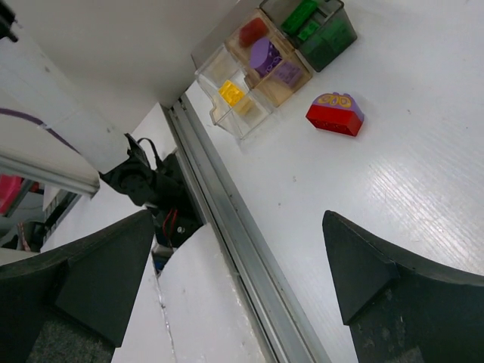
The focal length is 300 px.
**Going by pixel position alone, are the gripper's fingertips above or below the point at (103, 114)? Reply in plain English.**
The gripper's fingertips appear below the point at (103, 114) in the picture.

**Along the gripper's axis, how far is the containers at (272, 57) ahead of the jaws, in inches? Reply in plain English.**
Measured along the approach axis, the fingertips are short of the containers at (272, 57) by 15.3 in.

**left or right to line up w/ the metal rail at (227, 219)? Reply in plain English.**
To reach the metal rail at (227, 219), the hand has to go left.

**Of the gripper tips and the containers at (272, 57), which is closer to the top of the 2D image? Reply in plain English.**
The containers at (272, 57) is closer to the top edge than the gripper tips.

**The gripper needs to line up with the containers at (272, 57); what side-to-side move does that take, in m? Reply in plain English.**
The left-right offset of the containers at (272, 57) with respect to the end effector is 0.043 m to the right.

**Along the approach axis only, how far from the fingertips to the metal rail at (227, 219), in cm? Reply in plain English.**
Depth-wise, along the approach, the metal rail at (227, 219) lies in front of the fingers by 17.2 cm.

